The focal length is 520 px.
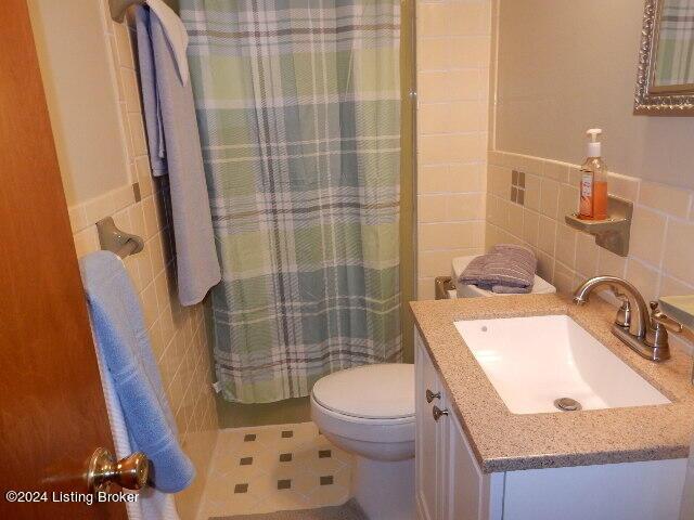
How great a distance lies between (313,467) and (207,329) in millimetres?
741

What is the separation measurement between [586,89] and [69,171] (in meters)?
1.27

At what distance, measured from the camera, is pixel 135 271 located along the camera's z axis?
1469mm

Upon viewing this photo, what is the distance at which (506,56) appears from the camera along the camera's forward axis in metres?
1.84

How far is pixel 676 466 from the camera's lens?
786 mm

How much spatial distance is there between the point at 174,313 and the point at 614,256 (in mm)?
1395

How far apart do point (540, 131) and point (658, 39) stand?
0.56 metres

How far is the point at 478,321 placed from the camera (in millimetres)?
1283

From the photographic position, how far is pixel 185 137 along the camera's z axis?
170 centimetres

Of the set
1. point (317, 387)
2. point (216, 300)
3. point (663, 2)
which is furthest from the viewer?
point (216, 300)

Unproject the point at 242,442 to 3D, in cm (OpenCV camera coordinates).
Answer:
(-47, 83, 235)

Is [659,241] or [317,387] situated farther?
[317,387]

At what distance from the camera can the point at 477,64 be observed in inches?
78.4

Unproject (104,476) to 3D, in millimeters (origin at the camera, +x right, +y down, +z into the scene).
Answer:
(-326, 291, 697)

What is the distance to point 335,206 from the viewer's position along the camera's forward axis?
6.89ft

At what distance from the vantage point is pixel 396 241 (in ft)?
6.95

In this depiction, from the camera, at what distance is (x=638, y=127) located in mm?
1160

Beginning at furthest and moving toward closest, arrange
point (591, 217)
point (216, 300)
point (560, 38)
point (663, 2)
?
point (216, 300) → point (560, 38) → point (591, 217) → point (663, 2)

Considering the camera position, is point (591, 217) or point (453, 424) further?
point (591, 217)

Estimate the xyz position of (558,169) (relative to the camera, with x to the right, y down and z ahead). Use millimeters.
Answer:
(606, -259, 1483)

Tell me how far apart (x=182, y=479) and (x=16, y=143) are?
767 mm

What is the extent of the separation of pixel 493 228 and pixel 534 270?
53cm

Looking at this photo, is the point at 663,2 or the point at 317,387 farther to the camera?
the point at 317,387
